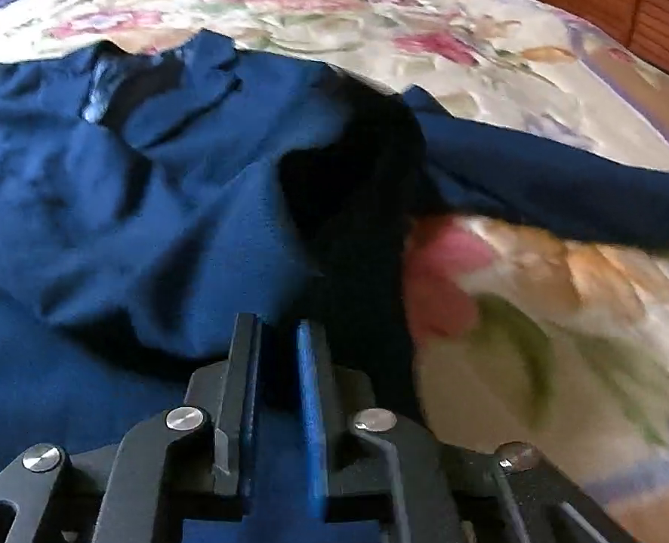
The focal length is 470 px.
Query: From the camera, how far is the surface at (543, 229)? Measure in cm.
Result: 27.7 centimetres
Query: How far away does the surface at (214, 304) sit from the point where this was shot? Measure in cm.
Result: 14.5 centimetres
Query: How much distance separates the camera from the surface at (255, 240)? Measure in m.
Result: 0.144 metres
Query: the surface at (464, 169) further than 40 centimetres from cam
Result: no
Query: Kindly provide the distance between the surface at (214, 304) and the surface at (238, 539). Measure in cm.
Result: 7.2 centimetres
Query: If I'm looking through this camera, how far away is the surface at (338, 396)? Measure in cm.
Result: 9.2 centimetres
